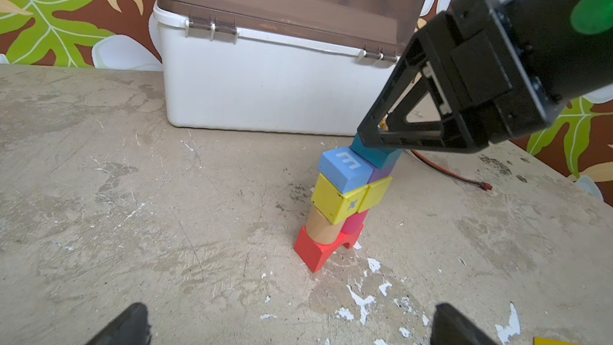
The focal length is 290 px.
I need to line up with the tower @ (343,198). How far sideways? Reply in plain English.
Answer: Should be 42 millimetres to the right.
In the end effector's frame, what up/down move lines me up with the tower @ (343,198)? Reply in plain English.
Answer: Move the gripper 33 millimetres down.
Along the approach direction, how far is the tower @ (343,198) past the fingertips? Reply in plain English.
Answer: Close to 117 millimetres.
